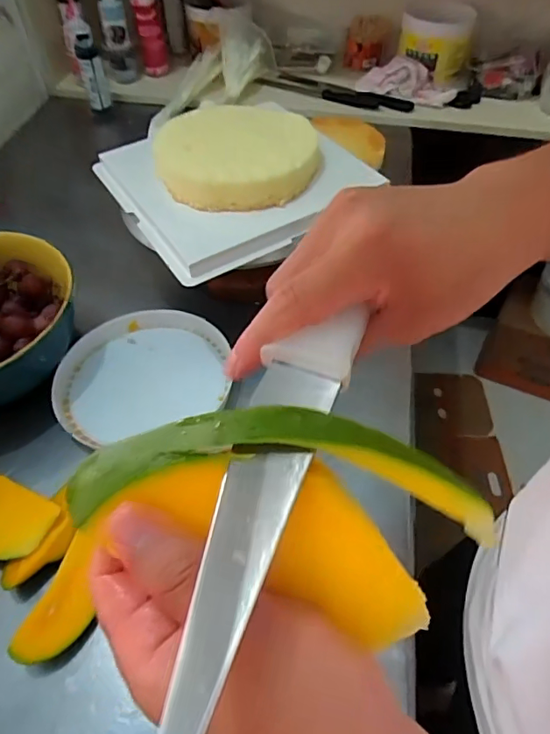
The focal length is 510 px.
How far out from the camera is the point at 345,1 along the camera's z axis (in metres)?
1.047

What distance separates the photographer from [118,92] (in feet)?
3.422

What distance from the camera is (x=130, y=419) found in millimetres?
658

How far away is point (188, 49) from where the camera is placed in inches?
44.52

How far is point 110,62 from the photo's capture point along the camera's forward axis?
41.35 inches

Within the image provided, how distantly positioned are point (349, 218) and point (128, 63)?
3.520ft

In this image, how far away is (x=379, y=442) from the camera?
0.525 ft

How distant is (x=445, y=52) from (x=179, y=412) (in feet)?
3.016

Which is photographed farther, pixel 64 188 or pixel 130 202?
pixel 64 188

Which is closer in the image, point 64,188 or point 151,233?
point 151,233

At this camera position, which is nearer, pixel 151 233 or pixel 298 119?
pixel 151 233

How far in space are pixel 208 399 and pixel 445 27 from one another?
0.875 m

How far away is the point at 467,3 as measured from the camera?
3.327 feet

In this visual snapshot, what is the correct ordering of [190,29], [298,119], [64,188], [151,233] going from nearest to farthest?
[151,233] → [298,119] → [64,188] → [190,29]

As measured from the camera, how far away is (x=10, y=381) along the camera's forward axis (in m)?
0.570

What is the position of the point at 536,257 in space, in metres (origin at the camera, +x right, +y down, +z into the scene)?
(0.118, -0.050, 0.228)

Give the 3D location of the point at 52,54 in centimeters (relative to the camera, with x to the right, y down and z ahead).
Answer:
(-44.1, -62.1, 100.5)

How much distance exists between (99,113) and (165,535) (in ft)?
3.610

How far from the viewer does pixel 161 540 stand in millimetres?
157

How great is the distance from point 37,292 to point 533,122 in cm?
98.4

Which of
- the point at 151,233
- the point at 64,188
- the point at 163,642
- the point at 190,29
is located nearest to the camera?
the point at 163,642

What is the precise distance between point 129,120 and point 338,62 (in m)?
0.472

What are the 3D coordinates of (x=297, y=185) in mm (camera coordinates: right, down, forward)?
(26, -211, 586)
